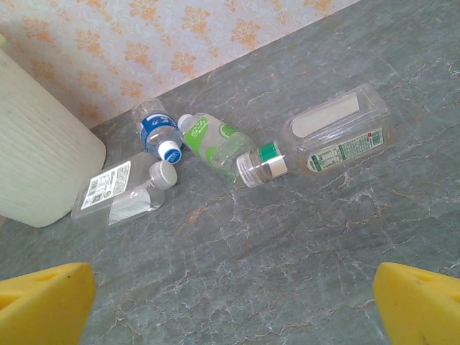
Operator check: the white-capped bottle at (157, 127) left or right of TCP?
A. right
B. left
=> B
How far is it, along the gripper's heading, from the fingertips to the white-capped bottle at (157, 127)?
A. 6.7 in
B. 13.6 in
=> B
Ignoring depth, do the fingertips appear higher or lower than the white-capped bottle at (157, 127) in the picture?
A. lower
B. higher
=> A
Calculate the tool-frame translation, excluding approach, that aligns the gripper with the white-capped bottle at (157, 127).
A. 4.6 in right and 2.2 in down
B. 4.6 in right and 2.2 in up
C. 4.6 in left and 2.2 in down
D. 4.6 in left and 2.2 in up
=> C
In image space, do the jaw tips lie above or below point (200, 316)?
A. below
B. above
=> B
